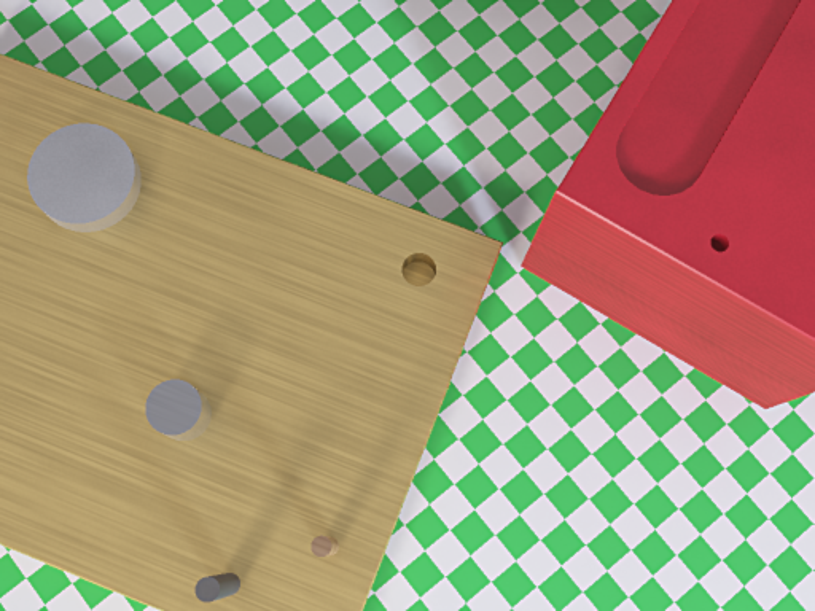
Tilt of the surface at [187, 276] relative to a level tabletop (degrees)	0°
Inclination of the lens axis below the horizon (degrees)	77°
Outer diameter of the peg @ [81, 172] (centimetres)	3.4 centimetres
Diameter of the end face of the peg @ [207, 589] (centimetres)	0.7 centimetres
